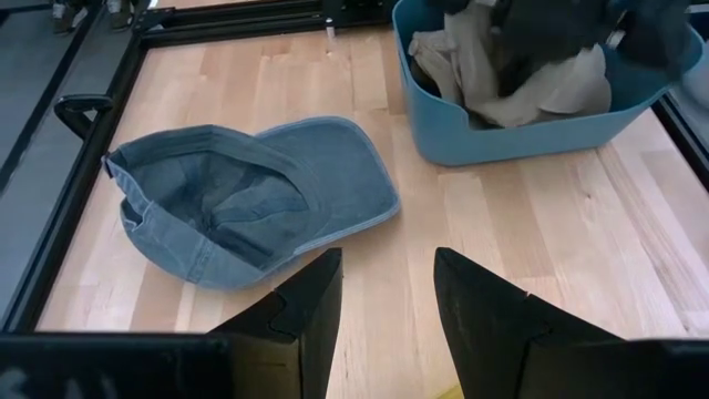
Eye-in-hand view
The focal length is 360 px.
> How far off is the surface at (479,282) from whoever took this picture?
I'd say 8.1 centimetres.
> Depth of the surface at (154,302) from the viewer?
Maybe 37.2 centimetres.
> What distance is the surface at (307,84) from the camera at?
I'd estimate 53.0 centimetres.
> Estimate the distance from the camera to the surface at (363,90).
It's roughly 51.4 centimetres from the lens.
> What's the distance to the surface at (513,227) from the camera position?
It's 38.4 centimetres away.
